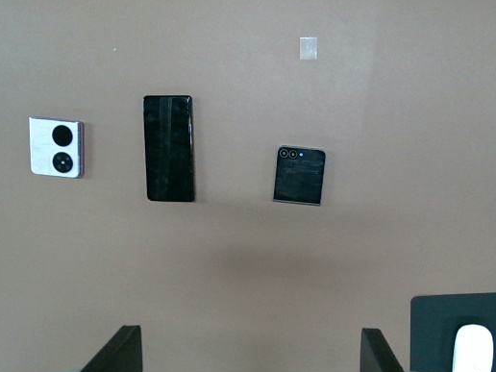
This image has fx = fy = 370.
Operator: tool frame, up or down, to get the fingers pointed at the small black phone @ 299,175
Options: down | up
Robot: up
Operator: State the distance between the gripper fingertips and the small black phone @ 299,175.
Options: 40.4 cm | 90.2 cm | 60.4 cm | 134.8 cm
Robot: 40.4 cm
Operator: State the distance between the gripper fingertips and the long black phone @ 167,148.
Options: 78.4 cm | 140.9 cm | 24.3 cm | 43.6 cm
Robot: 43.6 cm
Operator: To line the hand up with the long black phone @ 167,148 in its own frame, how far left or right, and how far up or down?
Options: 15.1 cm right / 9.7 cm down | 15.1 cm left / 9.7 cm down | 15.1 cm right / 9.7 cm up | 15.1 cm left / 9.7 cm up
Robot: 15.1 cm left / 9.7 cm up
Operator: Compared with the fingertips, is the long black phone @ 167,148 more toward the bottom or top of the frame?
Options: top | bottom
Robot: top
